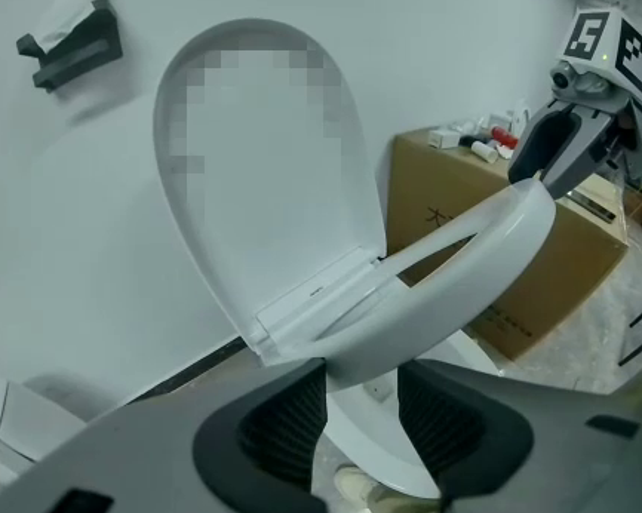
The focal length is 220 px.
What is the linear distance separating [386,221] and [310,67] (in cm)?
78.9

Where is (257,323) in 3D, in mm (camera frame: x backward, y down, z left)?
(-472, 143, 138)

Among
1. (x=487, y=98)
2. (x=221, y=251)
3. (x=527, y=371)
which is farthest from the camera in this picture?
(x=487, y=98)

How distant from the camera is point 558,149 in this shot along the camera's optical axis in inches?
5.92

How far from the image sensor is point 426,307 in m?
0.087

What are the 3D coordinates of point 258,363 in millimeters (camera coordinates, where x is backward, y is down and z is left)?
(-904, 450, 272)

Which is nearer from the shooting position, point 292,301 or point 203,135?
point 203,135

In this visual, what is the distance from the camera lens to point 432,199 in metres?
0.726

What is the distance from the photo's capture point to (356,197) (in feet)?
1.654

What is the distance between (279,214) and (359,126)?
0.761ft

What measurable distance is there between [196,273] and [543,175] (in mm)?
784

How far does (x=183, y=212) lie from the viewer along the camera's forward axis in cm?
32.2

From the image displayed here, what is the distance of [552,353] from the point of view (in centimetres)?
63.7

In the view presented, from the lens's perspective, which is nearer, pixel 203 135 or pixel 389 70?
pixel 203 135

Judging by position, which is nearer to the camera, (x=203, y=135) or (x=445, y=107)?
(x=203, y=135)

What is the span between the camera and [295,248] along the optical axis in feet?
1.568

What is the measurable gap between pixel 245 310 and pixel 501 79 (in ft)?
5.606

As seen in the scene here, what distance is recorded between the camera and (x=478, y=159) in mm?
571

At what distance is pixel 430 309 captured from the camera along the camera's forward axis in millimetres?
86

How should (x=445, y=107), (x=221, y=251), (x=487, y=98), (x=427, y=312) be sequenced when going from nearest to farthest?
(x=427, y=312), (x=221, y=251), (x=445, y=107), (x=487, y=98)

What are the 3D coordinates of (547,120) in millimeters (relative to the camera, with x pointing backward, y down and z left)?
(-141, -148, -235)

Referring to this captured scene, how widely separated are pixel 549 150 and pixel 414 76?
71.3 centimetres

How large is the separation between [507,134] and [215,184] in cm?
106.2
